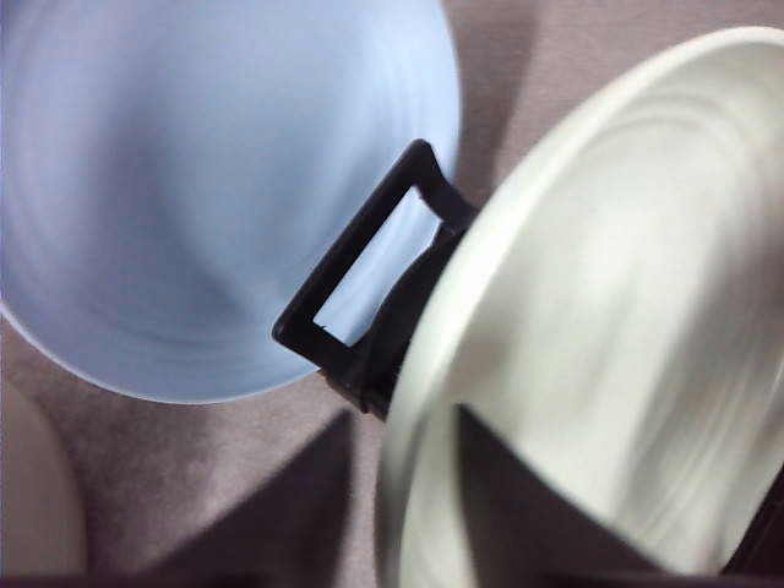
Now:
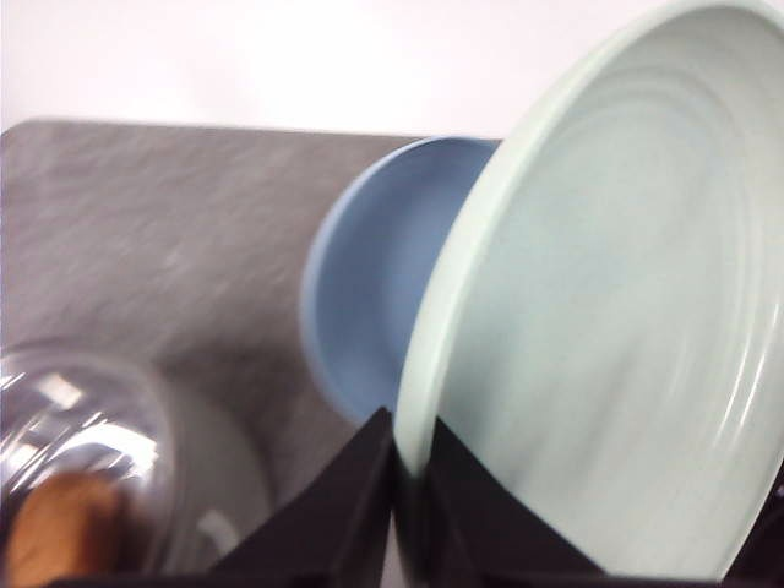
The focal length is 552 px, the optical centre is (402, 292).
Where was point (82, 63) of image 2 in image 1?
out of view
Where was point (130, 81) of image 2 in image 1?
out of view
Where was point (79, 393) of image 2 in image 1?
out of view
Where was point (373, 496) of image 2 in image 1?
on the gripper
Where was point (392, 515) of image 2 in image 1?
on the gripper
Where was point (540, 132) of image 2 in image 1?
moved
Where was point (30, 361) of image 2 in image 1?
out of view
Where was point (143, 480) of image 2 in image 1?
out of view
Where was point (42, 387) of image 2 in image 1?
out of view
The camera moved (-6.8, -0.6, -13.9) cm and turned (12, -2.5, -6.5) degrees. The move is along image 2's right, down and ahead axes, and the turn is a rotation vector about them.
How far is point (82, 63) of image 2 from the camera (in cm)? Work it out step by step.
Same point in image 1: out of view, so can't triangulate
Estimated depth ~ 71.2 cm
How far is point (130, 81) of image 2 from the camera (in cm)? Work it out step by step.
Same point in image 1: out of view, so can't triangulate
Estimated depth ~ 71.3 cm
